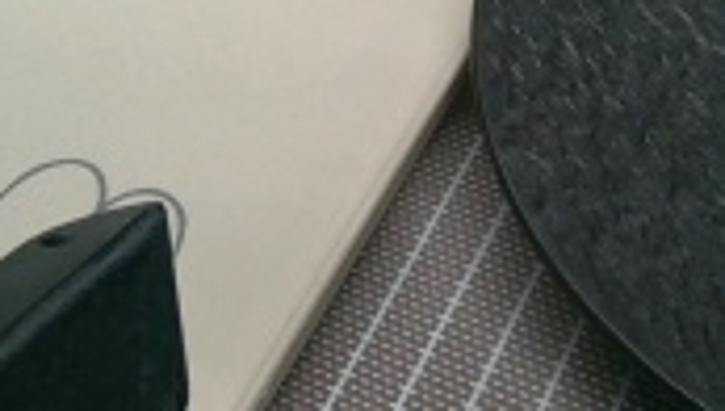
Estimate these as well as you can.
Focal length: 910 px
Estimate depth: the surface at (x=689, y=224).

The camera sees the surface at (x=689, y=224) at a depth of 6.4 in.

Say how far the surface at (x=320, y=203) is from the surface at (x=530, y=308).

The estimated distance from the surface at (x=530, y=308) to the surface at (x=320, y=203) is 2.1 in.

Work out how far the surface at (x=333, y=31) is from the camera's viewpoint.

From where the picture was taken, the surface at (x=333, y=31) is about 8.9 in away.

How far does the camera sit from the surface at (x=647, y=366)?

The z-distance from the camera to the surface at (x=647, y=366) is 5.7 in.

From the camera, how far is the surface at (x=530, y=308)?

The surface at (x=530, y=308) lies at roughly 7.2 in from the camera.

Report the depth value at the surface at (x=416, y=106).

The range from the camera to the surface at (x=416, y=106) is 8.3 in.

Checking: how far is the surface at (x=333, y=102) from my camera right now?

Along the camera's viewing axis, the surface at (x=333, y=102) is 8.5 in out.

